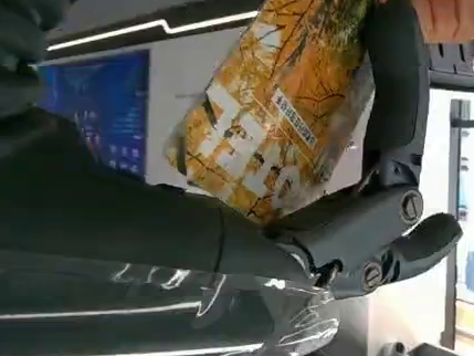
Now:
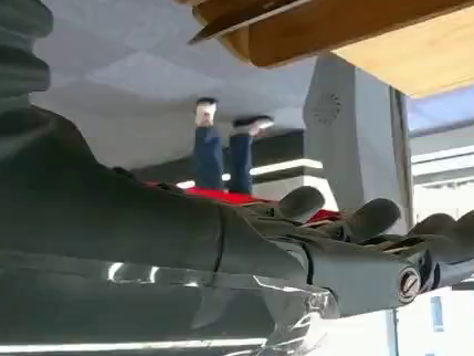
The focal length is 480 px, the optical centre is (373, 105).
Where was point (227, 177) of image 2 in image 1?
hidden
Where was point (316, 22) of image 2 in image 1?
out of view
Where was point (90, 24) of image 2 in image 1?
out of view
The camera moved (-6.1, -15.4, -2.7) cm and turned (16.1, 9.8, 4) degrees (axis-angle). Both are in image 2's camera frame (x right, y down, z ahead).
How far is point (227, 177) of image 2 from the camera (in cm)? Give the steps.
In image 1: hidden, so can't triangulate
Estimated depth ≈ 289.1 cm
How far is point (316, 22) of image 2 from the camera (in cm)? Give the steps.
In image 1: out of view, so can't triangulate
Estimated depth ≈ 18.2 cm
